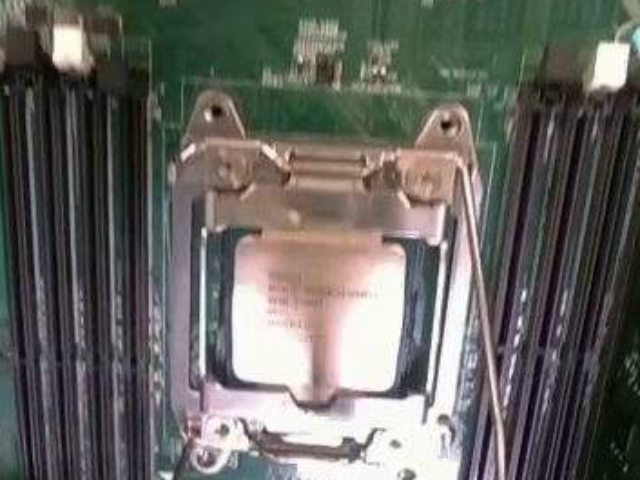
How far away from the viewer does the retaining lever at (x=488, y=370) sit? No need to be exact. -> Around 7 inches.
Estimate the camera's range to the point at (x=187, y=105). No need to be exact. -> It's roughly 7 inches from the lens.
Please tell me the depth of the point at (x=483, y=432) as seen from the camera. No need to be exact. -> Maybe 8 inches.
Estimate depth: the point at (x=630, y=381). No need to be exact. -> The depth is 7 inches.
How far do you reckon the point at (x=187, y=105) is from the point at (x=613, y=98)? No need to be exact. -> Looks like 4 inches.
